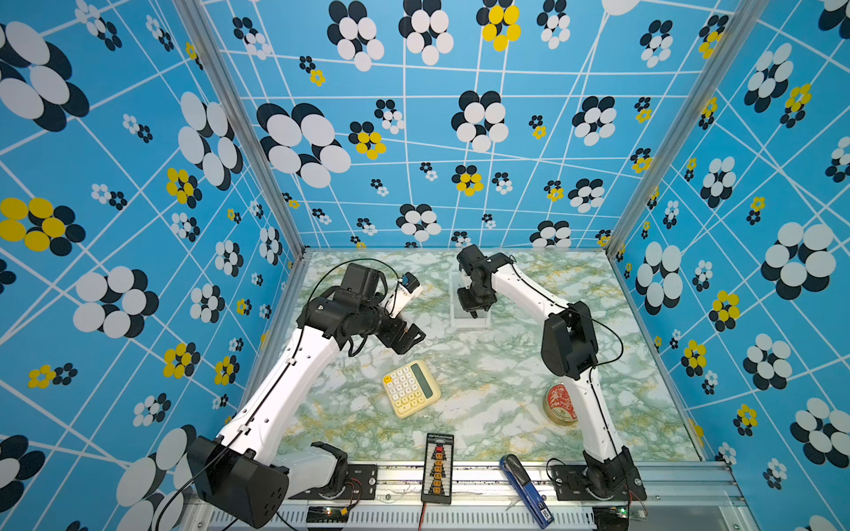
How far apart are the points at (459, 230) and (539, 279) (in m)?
0.34
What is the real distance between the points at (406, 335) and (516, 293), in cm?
24.7
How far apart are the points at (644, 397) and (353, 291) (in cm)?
82.3
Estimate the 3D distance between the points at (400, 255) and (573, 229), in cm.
64.8
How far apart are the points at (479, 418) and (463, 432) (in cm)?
5.7
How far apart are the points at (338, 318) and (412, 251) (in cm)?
75.7
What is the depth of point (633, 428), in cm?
82.4
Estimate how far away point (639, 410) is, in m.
0.85
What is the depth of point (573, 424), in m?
0.83
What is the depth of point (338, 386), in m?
0.91
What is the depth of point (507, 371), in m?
0.93
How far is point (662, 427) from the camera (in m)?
0.82
